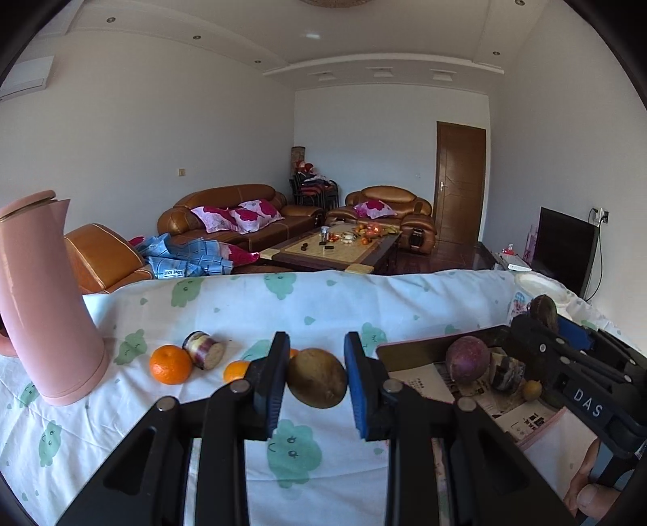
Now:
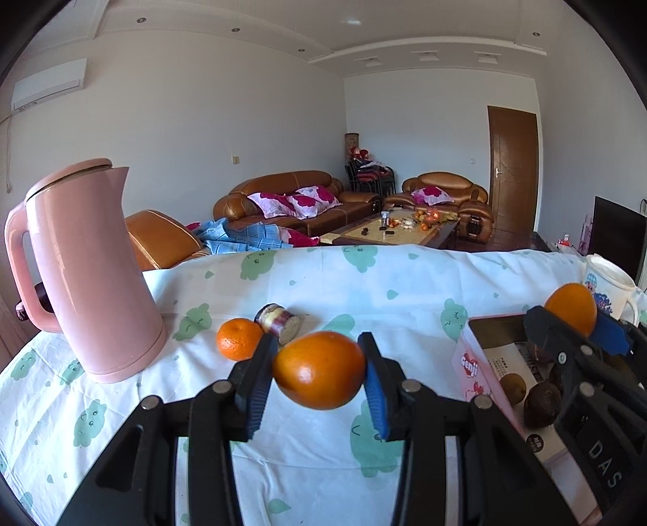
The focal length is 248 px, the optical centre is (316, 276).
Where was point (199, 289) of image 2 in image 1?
[135, 315]
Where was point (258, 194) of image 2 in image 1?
[201, 208]
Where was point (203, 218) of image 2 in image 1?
[147, 230]
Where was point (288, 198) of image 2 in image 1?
[231, 213]
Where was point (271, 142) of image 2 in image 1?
[218, 154]
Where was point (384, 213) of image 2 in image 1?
[324, 228]
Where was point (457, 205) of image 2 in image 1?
[400, 218]
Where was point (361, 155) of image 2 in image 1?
[306, 168]
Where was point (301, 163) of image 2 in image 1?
[246, 176]
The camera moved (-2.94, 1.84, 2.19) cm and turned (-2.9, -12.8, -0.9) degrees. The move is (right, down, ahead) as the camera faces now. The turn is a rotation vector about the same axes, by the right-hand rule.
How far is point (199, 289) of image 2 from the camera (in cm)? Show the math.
Same point in image 1: (135, 315)
Lens distortion: too large to triangulate
Depth ≈ 30.4 cm
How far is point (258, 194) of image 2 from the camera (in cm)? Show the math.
Same point in image 1: (201, 208)
Lens distortion: too large to triangulate
Depth ≈ 236.2 cm
